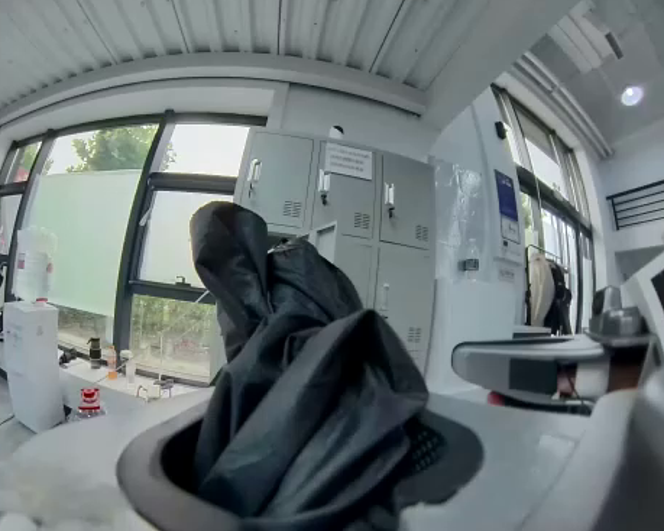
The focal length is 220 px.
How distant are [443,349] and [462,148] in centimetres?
140.6

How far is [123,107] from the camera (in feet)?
3.661

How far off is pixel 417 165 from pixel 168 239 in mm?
1605

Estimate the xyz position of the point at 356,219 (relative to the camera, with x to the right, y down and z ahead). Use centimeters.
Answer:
(9.9, -18.3, 86.4)

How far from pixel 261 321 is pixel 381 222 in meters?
0.853

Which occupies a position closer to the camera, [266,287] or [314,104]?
[266,287]

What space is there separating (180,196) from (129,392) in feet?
4.459

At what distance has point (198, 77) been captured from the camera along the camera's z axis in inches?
45.71

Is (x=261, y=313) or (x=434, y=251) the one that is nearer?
(x=261, y=313)

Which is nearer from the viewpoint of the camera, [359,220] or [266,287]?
[266,287]

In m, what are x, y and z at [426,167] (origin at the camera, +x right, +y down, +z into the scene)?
(0.461, -0.469, 0.990)

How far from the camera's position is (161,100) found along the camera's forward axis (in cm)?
118.2

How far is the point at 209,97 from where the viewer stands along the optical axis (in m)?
1.281

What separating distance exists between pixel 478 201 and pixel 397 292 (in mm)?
753

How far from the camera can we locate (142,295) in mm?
1210

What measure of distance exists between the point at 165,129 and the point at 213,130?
1.332ft

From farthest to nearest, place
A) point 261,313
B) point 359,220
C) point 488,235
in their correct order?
point 488,235 > point 359,220 > point 261,313

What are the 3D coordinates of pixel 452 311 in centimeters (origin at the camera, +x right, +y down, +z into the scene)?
(53.3, 19.9, 91.8)

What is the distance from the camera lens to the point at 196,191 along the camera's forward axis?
1.352 meters

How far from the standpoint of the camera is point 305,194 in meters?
0.828

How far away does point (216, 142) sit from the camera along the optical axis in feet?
4.764

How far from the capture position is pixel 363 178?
896 millimetres

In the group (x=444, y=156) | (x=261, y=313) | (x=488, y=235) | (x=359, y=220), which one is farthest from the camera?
(x=444, y=156)
